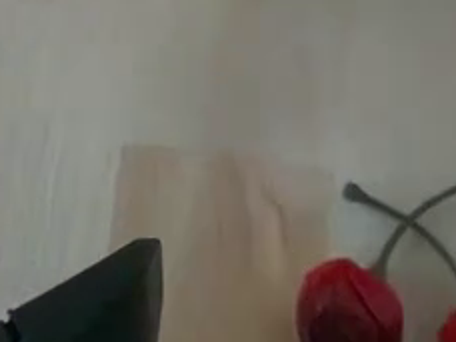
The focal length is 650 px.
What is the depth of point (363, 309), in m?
0.115
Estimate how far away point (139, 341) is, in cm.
9.1
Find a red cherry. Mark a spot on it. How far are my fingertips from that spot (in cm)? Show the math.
Where the fingertips would meet: at (325, 267), depth ~ 11.0 cm
Red cherry: at (347, 307), depth ~ 11.5 cm
Forward = object depth - fingertip depth = 11.5 - 11.0 = 0.5 cm
Right of the fingertips ~ 0.4 cm
Down from the fingertips ~ 0.8 cm
Distance = sqrt(forward**2 + right**2 + down**2) = sqrt(0.5**2 + 0.4**2 + 0.8**2) = 1.0 cm
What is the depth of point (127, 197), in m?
0.131
